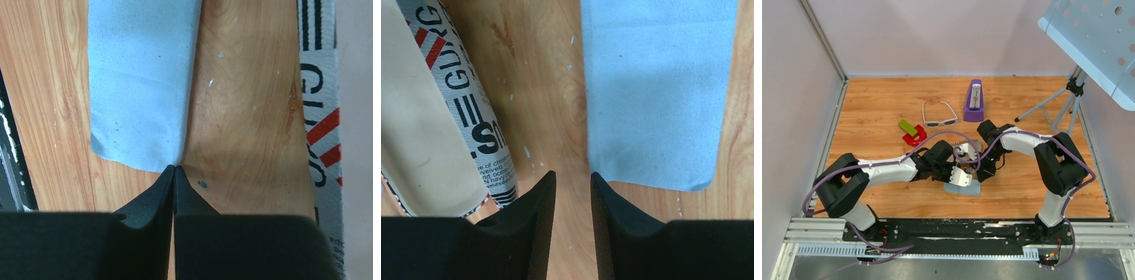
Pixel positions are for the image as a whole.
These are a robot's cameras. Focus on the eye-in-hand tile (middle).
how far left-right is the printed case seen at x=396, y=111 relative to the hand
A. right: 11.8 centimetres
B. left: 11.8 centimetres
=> B
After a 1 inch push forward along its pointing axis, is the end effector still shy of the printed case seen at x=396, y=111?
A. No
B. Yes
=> B
